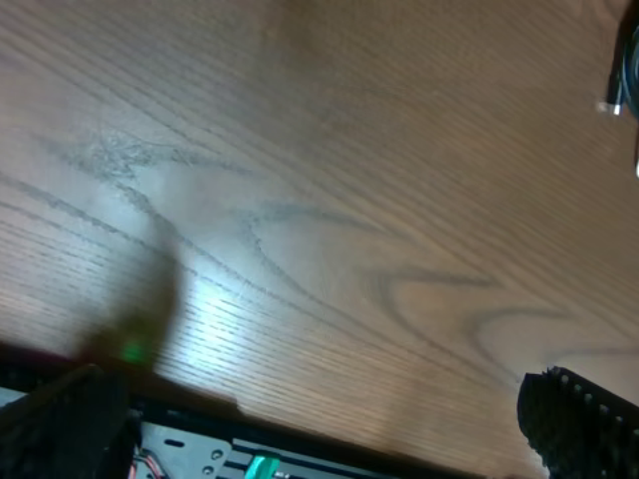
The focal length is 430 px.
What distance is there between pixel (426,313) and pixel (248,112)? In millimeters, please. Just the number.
208
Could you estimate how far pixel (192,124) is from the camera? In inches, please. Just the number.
10.4
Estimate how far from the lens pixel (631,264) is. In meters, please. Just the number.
0.360
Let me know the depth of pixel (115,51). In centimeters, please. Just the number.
24.3
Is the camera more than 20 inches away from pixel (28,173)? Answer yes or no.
no
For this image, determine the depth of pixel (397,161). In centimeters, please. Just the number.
29.4
